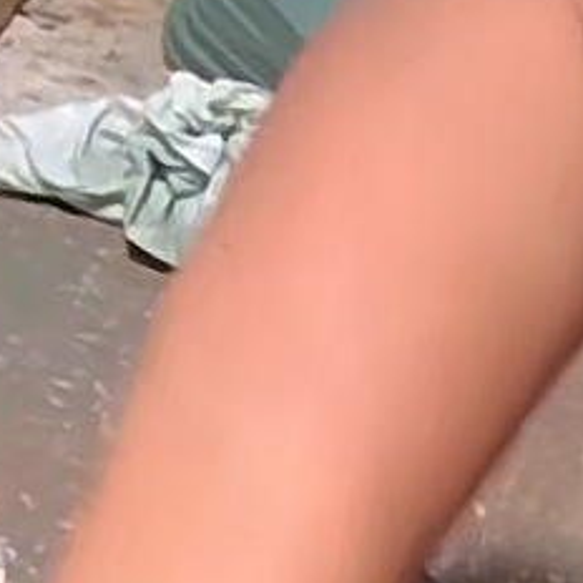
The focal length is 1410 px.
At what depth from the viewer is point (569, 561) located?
0.55 metres

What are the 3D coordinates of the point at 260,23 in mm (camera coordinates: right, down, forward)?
(-17, -141, 743)

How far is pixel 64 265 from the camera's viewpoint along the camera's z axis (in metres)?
0.66

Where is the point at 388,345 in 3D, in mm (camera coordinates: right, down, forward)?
(15, 9, 224)

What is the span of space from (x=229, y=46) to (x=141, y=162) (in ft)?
0.48

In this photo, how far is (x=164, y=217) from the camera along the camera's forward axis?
2.144 ft

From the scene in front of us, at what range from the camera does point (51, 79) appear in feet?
2.64

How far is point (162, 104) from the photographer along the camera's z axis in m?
0.66

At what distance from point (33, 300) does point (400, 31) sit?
0.41 meters

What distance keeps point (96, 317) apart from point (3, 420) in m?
0.07

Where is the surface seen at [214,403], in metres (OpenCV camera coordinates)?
(-0.012, 0.018, 0.227)

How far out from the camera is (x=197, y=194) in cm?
65.7

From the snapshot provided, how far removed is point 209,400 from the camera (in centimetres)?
22.8

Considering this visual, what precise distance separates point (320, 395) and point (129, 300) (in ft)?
1.40

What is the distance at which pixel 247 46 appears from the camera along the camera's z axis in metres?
0.76

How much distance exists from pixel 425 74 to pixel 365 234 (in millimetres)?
32

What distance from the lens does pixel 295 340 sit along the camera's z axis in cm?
22.9
